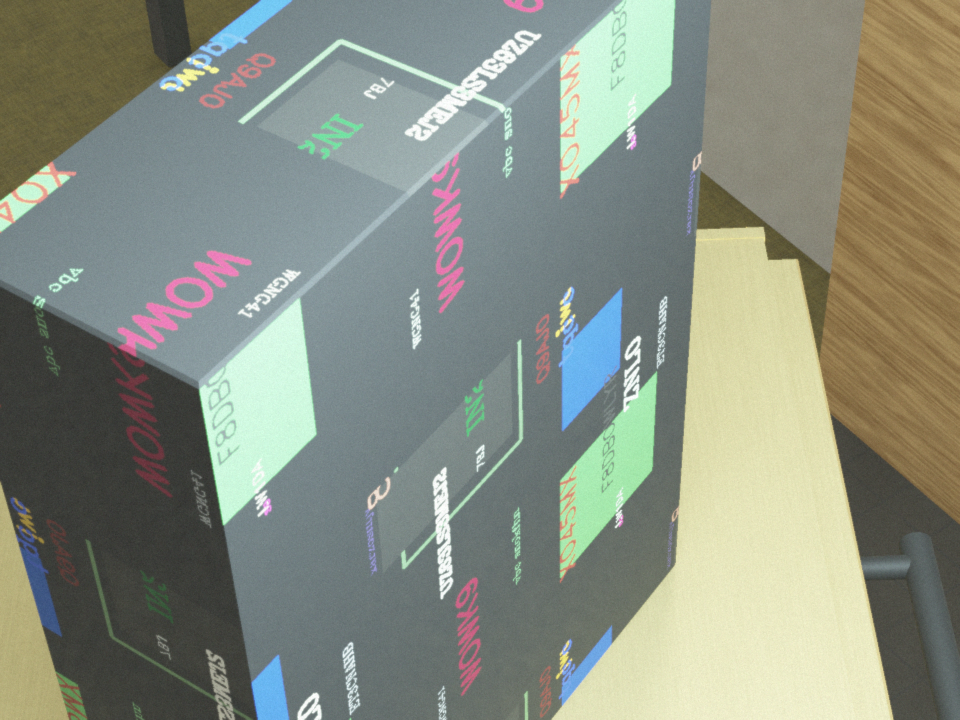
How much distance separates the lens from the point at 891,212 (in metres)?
1.21

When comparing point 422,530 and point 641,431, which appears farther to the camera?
point 641,431

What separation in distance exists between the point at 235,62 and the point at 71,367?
77 millimetres

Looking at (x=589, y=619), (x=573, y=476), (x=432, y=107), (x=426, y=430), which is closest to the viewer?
(x=432, y=107)

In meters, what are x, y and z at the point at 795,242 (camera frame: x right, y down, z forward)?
(0.410, -0.153, 2.652)

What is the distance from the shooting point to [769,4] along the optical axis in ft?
8.12

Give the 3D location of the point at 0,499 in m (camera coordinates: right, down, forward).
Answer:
(-0.145, 0.042, 0.618)

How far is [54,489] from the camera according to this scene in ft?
1.30

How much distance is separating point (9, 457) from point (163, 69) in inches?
103.73

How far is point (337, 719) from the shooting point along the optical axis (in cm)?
43.8

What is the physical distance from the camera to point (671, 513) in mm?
571

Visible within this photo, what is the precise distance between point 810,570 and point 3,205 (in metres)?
0.30

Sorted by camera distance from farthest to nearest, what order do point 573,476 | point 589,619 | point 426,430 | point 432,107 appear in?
point 589,619
point 573,476
point 426,430
point 432,107

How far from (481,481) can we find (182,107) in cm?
11.2

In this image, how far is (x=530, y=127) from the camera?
1.326 ft

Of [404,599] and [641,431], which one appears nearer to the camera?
[404,599]

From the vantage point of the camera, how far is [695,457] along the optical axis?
2.043ft

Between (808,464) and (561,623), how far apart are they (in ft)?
0.43

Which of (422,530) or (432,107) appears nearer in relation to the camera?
(432,107)

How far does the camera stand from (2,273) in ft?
1.19

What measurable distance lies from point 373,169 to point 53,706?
0.808 ft

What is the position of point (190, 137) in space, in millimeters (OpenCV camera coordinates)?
(-55, -42, 387)

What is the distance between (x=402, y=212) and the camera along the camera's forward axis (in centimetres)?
37.5
